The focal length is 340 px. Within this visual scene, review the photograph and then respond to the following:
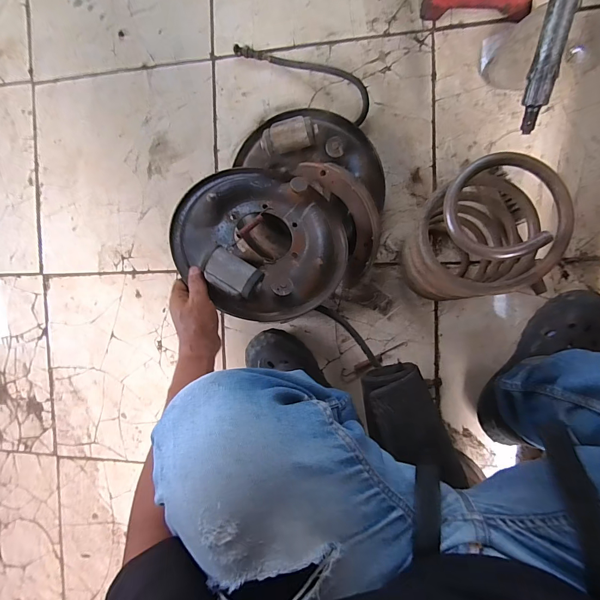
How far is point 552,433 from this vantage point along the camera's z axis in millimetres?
346

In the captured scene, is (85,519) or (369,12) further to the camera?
(85,519)

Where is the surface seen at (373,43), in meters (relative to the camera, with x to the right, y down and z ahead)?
(0.130, -0.454, 0.609)

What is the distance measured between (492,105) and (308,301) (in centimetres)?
45.8

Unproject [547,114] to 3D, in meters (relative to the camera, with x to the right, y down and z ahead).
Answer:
(0.413, -0.310, 0.575)

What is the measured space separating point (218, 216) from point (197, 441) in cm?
39.3

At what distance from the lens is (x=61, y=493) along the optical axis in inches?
30.28

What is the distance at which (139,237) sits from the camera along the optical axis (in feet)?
2.312

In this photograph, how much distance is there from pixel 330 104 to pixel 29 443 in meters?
0.966

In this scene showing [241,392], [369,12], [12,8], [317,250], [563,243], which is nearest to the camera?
[241,392]

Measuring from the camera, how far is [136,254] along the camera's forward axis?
71.0 centimetres

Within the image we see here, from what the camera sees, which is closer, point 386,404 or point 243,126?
point 386,404

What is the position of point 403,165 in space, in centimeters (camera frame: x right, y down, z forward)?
(18.5, -24.2, 61.7)

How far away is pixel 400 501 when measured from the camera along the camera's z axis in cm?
32.3

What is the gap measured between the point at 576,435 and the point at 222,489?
44.7 centimetres

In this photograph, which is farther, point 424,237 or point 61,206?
point 61,206

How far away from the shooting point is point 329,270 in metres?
0.538

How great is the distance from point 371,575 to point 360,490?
7.5 centimetres

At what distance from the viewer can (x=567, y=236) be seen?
0.325 m

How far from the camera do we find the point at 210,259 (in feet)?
1.538

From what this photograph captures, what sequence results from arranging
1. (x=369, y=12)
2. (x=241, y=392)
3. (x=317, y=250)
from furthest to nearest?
(x=369, y=12)
(x=317, y=250)
(x=241, y=392)

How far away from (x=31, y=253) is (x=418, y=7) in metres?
0.893

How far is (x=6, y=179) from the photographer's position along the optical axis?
738 mm
